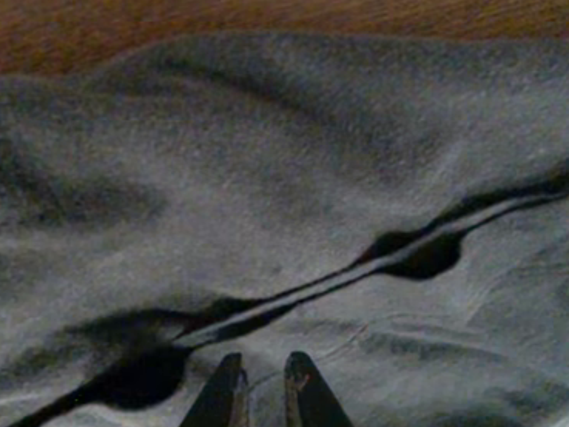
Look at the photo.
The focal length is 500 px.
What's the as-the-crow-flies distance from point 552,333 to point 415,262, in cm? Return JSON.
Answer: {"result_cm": 6.3}
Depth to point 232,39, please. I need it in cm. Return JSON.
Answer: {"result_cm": 10.4}
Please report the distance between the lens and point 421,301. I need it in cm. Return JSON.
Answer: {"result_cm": 14.5}
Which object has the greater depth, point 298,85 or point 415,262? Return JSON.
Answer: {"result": "point 415,262"}
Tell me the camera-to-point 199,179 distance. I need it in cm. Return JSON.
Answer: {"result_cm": 10.8}
